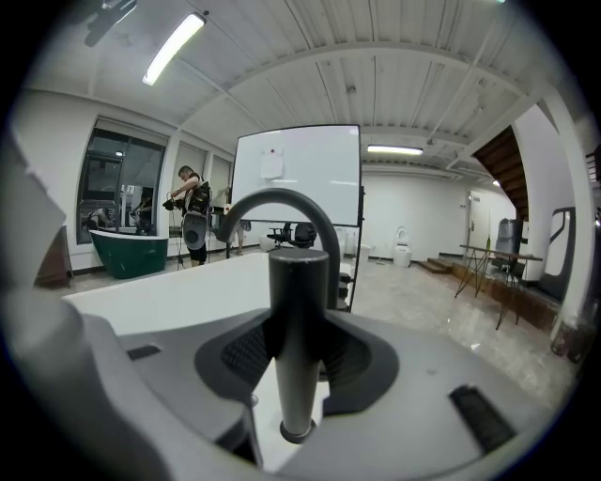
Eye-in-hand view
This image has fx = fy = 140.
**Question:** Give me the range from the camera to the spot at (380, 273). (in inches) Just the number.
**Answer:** 102.9

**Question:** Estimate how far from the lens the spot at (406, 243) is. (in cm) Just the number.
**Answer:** 328.9

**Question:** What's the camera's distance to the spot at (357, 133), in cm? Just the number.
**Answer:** 100.3

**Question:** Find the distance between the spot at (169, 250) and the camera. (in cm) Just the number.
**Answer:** 231.3

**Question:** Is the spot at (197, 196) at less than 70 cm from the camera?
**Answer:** No.

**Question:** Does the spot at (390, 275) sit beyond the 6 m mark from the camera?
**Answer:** No.

